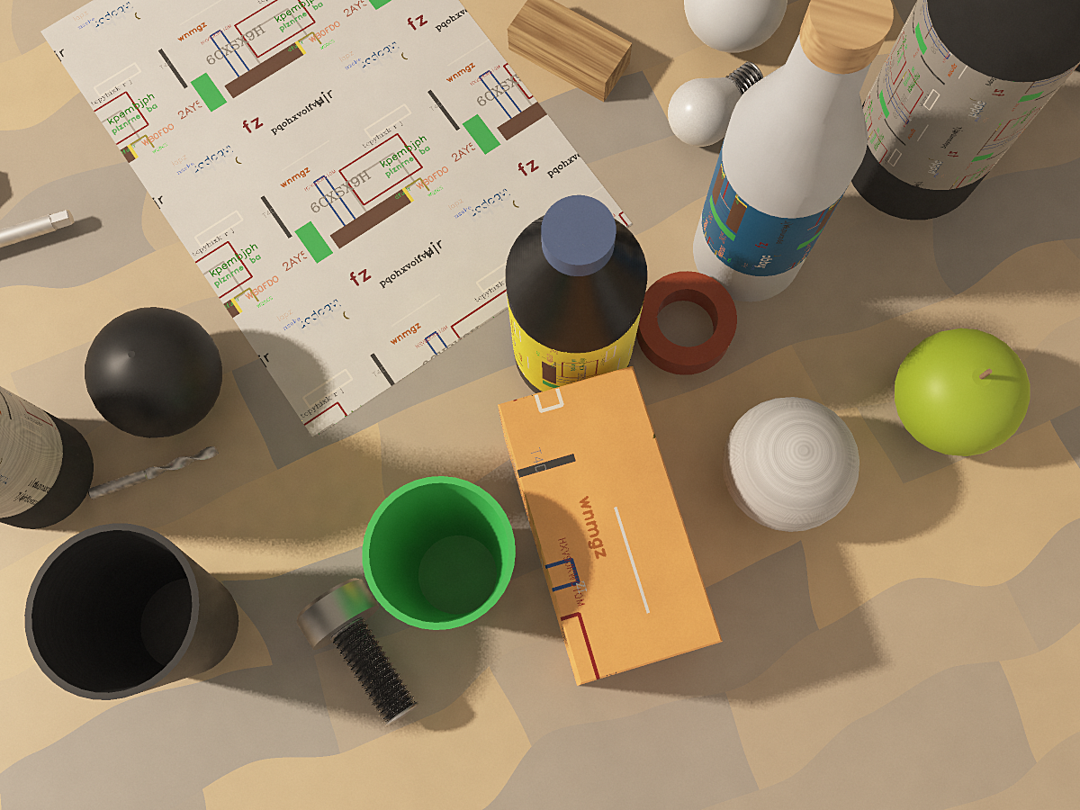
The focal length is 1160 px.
The camera's distance to the surface at (402, 81) comes out to 0.667m.
Judging by eye, the bulb at (709, 105) is 0.622m from the camera.
From where the picture was taken, the surface at (797, 547) is about 0.600m away.
